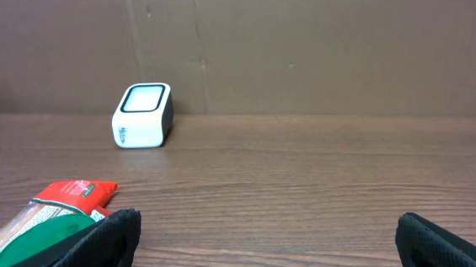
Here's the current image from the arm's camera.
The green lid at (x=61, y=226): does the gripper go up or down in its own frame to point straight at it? Down
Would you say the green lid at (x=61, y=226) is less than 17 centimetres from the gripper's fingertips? No
